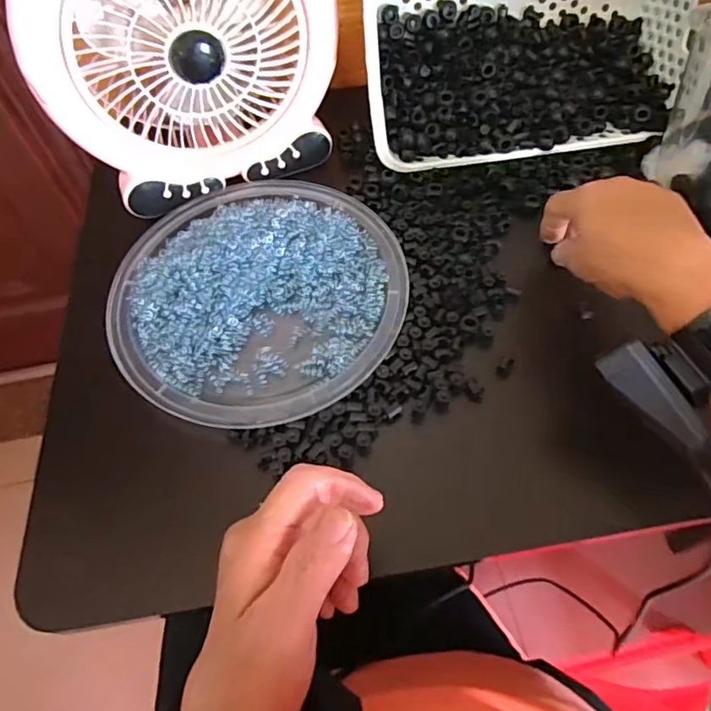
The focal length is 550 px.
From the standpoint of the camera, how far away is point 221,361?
16.66 inches

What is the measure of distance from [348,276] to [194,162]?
0.605 ft

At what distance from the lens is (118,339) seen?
42.6cm

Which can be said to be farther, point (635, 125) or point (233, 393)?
point (635, 125)

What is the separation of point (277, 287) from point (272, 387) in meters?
0.086

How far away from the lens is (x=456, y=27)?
0.505m

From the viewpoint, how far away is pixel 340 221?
1.535ft

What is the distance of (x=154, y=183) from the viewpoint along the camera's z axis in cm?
47.5

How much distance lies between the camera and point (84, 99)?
40.8 cm

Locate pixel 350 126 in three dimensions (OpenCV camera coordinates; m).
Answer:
(-0.005, -0.238, 0.547)

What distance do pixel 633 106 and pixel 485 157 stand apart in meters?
0.161

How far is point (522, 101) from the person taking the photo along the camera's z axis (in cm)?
51.0

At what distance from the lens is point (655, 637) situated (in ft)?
3.086

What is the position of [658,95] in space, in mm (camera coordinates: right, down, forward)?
(292, -251, 509)

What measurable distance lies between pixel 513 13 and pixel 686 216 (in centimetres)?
31.4

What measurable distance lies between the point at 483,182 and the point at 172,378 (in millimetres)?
323

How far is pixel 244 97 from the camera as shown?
1.483ft

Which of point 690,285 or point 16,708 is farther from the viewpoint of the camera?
point 16,708

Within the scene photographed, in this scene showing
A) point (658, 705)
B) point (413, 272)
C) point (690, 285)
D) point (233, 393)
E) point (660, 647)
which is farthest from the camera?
point (660, 647)

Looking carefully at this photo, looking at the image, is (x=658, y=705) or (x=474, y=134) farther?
(x=658, y=705)

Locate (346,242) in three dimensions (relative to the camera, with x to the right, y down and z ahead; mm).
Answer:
(-8, -98, 460)

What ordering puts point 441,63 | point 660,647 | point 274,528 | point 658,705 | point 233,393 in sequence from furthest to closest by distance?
1. point 660,647
2. point 658,705
3. point 441,63
4. point 233,393
5. point 274,528

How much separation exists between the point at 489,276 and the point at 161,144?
30.4 centimetres
